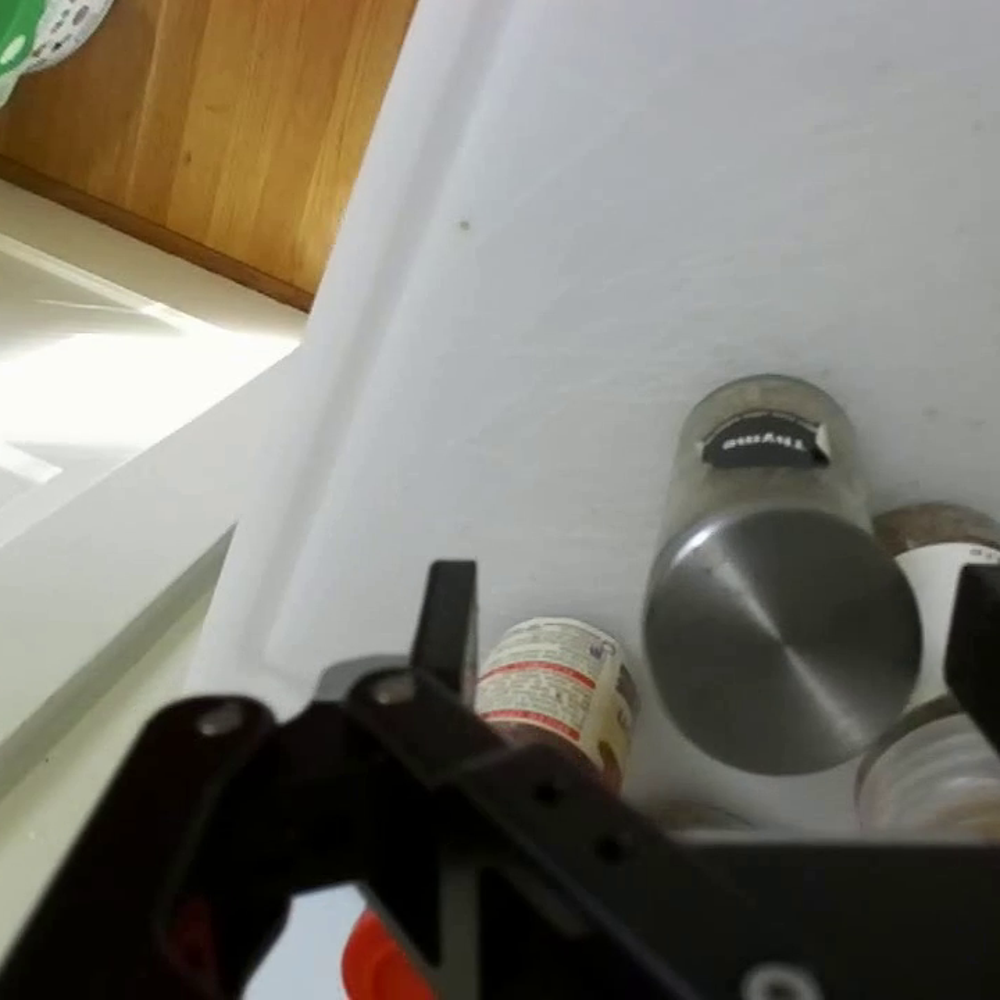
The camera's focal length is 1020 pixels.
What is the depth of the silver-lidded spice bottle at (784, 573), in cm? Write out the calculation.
True size ≈ 3.9 cm
Edges: (644, 623), (877, 540)
Size in pixels = √((877 - 644)² + (623 - 540)²) = 247 px
Distance from the camera = focal length × true size / size in pixels = 1020 × 3.9 / 247 = 16.1 cm
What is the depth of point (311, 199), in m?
1.25
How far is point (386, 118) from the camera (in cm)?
24.0
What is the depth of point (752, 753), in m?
0.17
